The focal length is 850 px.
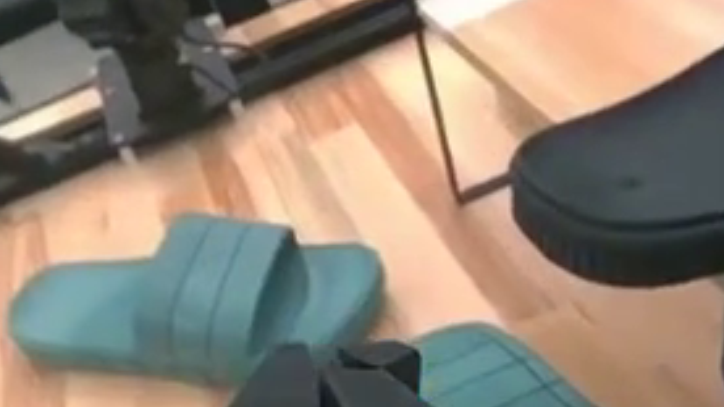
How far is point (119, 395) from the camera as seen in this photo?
1.710 feet

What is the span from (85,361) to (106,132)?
0.29 m

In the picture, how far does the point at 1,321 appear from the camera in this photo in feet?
2.02

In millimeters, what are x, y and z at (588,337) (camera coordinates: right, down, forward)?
(117, 71, 472)

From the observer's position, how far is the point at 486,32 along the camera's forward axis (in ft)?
1.48

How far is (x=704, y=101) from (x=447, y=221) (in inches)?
10.83

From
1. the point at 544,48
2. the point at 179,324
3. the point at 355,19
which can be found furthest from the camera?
the point at 355,19

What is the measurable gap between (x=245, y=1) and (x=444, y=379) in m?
0.85

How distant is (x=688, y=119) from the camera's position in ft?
1.01

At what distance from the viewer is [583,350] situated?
0.47m

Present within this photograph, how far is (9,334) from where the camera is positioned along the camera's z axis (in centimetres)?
56.6

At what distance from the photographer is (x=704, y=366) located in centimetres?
44.0

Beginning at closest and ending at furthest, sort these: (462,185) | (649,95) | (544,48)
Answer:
(649,95), (544,48), (462,185)

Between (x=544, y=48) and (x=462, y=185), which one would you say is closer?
(x=544, y=48)

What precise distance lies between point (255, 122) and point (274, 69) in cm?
6.6

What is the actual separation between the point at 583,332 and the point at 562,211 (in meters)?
0.21

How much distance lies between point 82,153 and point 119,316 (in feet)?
0.91

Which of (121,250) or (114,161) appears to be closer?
(121,250)

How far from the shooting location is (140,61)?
0.74 metres

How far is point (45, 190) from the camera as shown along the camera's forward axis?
2.487 ft

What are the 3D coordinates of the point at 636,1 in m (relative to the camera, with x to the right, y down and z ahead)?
(0.129, -0.097, 0.436)

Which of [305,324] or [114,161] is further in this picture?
[114,161]

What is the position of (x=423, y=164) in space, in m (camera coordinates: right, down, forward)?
(0.042, -0.028, 0.637)
